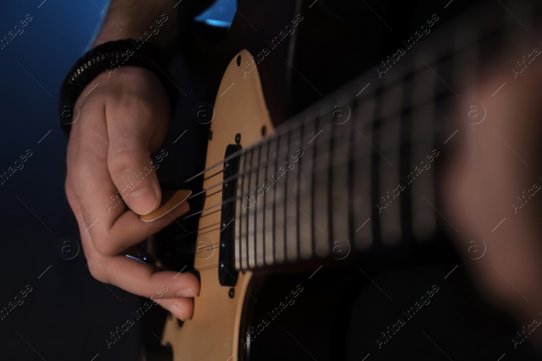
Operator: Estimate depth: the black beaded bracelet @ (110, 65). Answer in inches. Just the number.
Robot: 10.5
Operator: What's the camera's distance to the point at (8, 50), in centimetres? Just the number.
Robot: 36.5
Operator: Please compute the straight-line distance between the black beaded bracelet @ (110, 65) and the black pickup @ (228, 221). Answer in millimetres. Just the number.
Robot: 153
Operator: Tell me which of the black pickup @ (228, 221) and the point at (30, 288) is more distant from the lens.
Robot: point at (30, 288)
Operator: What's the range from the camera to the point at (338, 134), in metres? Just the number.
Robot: 0.138
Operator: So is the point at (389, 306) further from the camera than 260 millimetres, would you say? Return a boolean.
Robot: false
